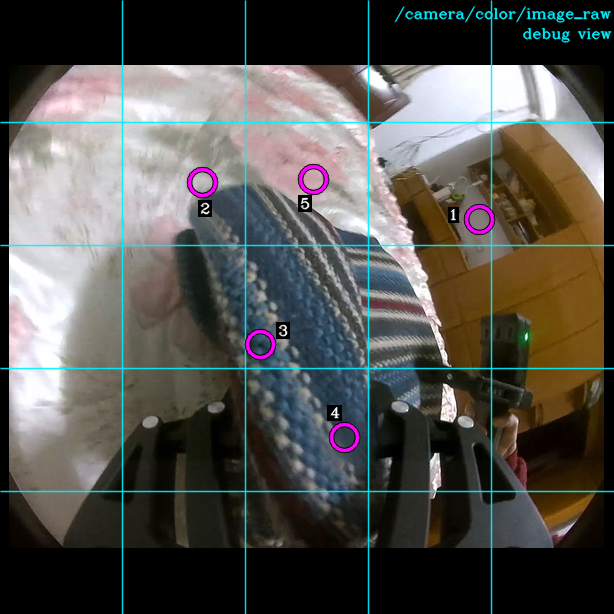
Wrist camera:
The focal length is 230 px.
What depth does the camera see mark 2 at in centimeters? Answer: 23
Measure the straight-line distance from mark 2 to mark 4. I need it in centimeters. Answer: 29
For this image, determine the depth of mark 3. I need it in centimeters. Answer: 7
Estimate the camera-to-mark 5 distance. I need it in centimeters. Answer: 43
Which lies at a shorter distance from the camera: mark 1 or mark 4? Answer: mark 4
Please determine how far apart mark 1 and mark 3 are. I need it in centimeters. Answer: 267
